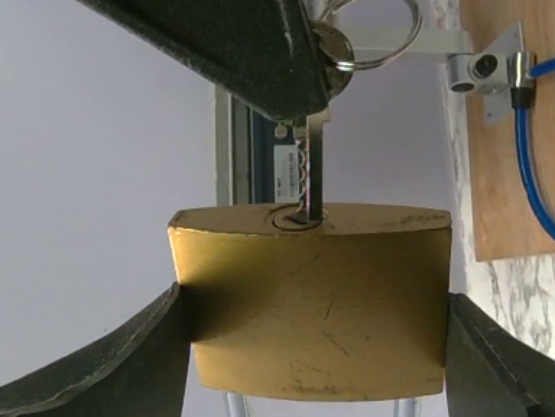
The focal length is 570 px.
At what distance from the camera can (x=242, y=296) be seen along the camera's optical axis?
13.7 centimetres

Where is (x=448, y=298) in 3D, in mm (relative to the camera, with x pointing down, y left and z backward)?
(22, -42, -133)

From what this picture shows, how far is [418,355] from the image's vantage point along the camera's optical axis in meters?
0.135

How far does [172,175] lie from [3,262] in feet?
0.769

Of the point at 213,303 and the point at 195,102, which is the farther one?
the point at 195,102

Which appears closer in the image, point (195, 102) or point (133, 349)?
point (133, 349)

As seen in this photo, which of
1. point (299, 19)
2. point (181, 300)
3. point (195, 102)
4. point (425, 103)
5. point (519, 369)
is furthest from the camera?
point (425, 103)

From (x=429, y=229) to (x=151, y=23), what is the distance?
0.235ft

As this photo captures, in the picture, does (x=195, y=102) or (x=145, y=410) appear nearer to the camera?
(x=145, y=410)

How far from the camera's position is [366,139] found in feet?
2.789

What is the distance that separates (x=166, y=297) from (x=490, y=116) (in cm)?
64.9

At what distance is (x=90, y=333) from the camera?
0.733 m

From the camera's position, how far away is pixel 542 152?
0.587 m

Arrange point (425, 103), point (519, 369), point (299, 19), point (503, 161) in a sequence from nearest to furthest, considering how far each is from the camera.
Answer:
point (519, 369) < point (299, 19) < point (503, 161) < point (425, 103)

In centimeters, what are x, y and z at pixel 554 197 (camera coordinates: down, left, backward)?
(-1.2, -29.1, -56.7)

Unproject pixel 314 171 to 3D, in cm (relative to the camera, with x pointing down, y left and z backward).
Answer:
(-0.8, -0.9, -12.9)

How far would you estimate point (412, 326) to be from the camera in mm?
132

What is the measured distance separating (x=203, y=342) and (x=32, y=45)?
795 millimetres

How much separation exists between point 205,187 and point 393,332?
26.72 inches

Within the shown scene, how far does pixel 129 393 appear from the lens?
98mm

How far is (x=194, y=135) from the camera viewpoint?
2.677ft

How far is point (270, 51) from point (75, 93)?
2.494 ft

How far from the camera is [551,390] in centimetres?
7.8
